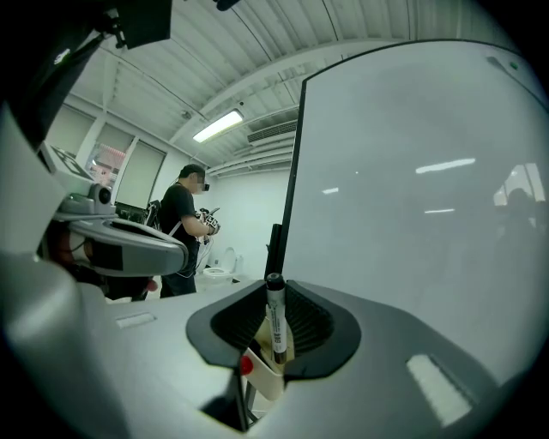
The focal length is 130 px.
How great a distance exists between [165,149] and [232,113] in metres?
2.470

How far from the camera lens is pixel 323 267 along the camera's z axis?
208mm

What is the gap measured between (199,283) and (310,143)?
289.3cm

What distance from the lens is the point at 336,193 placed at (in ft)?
0.716

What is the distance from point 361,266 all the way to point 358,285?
0.101ft

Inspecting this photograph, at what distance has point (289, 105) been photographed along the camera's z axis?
4.742ft

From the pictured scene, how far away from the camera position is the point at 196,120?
5.429 feet

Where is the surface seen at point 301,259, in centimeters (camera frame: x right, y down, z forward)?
(5.0, 8.2, 24.1)

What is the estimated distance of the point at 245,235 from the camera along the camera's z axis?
2.726 metres

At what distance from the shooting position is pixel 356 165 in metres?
0.199

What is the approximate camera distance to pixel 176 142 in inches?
96.14

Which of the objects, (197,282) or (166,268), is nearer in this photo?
(166,268)

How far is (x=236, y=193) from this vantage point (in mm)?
3146

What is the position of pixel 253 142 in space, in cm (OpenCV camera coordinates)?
(-39.3, -131.0, 207.3)

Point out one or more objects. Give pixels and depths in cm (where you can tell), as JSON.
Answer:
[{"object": "open-topped beige cardboard box", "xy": [269, 381]}, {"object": "black cap", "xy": [274, 281], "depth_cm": 9.7}]

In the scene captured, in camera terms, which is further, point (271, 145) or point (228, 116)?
point (271, 145)

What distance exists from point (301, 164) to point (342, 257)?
219 mm

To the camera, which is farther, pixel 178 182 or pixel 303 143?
pixel 178 182
